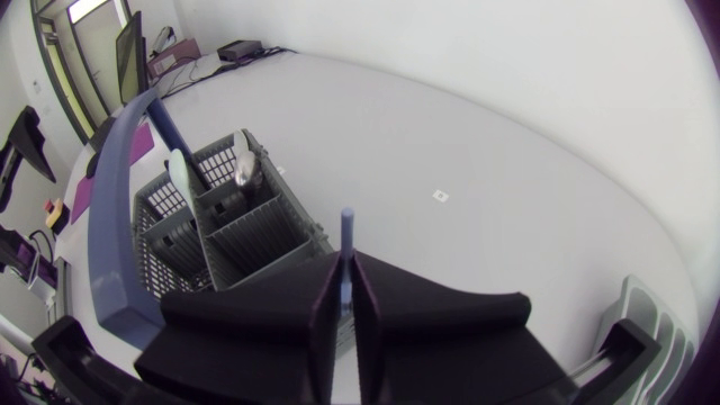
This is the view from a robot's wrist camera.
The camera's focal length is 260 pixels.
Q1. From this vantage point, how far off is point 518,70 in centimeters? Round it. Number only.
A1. 36

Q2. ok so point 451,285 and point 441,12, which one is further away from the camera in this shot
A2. point 441,12

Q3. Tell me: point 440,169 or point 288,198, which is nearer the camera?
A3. point 288,198

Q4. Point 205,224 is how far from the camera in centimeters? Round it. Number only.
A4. 18

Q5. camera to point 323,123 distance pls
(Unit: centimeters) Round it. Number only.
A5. 45

